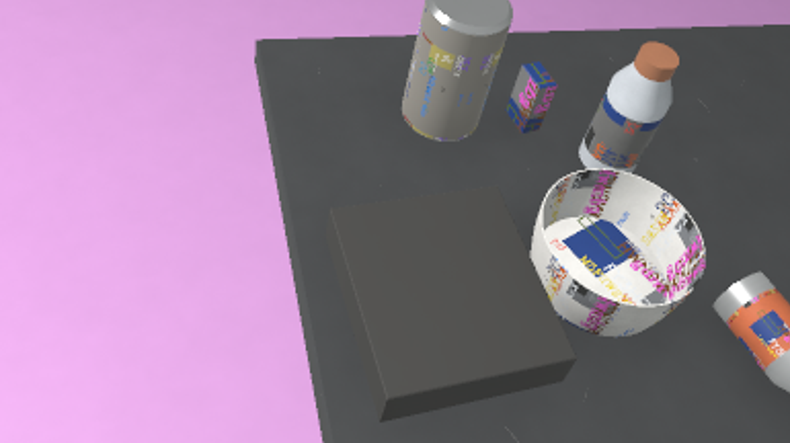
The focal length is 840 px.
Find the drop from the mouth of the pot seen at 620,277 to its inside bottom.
49 mm
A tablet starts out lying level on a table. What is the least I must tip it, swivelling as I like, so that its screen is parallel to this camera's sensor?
38 degrees
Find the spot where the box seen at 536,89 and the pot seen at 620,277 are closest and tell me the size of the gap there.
85 mm
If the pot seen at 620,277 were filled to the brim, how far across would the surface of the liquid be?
117 mm
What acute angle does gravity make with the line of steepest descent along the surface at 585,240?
90 degrees
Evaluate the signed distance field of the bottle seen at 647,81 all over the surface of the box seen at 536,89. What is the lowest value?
37 mm
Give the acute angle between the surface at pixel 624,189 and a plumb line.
5 degrees
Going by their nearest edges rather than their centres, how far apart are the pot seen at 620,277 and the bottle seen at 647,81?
40 mm
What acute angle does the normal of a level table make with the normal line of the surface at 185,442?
0 degrees
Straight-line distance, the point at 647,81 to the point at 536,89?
90 mm
